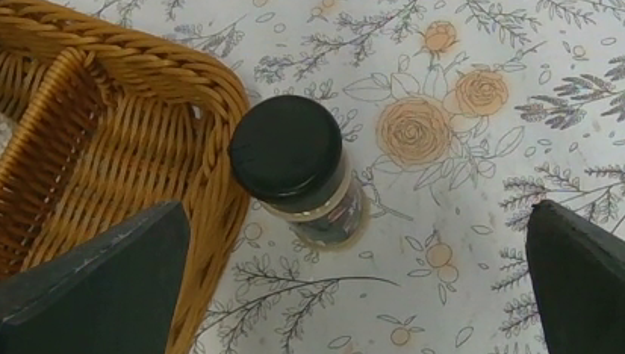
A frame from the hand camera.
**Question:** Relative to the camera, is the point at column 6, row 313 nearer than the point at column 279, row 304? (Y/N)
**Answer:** Y

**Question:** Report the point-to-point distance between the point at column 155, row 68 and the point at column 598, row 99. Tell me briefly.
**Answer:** Close to 220 millimetres.

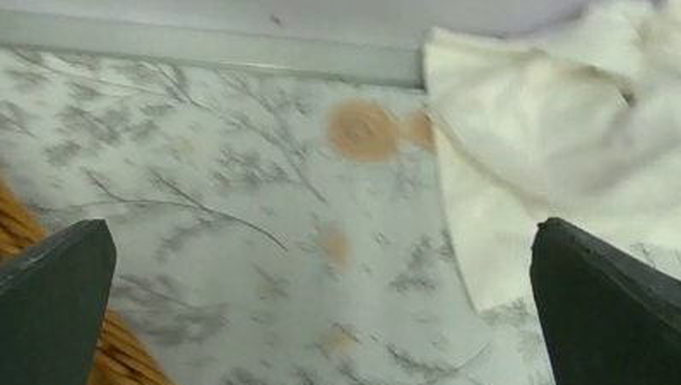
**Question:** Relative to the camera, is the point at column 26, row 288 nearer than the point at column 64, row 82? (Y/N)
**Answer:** Y

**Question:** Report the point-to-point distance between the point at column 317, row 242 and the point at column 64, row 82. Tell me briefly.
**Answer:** Close to 161 millimetres.

